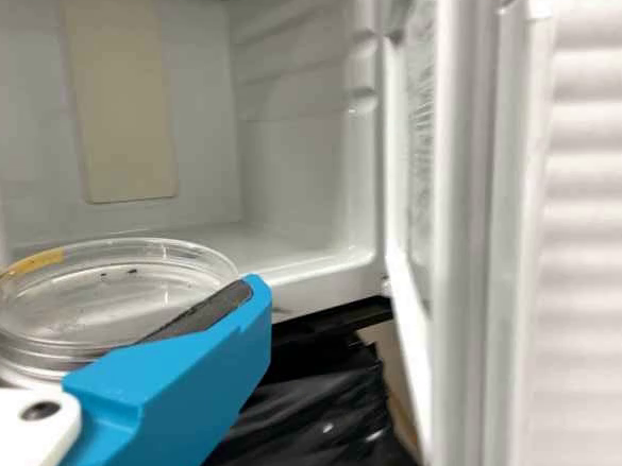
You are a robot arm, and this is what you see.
Which one is more in the foreground, the spot at pixel (372, 148) or the spot at pixel (87, 137)?
Answer:
The spot at pixel (372, 148)
Give me the depth of the open incubator seen at (305, 196). Give it in centimetres.
Answer:
Approximately 48.4 cm
Give me the range from the camera to the spot at pixel (57, 19). Give it in centimetres.
Answer:
Approximately 50.0 cm
Need depth of the spot at pixel (266, 7) from the camera. Give it in centimetres.
Answer:
Approximately 50.9 cm
In the actual world, the spot at pixel (223, 64) is how far from the open incubator seen at (305, 196) in centimetres?
Answer:
Approximately 21.7 cm
Along the viewing direction, how far away is the spot at pixel (56, 47) in centimetres?
Answer:
Approximately 50.4 cm
Report the depth value at the spot at pixel (123, 182). Give it in centimetres.
Answer:
Approximately 55.2 cm
Depth of the spot at pixel (223, 64) from the viewer in centimetres?
Answer:
Approximately 58.1 cm
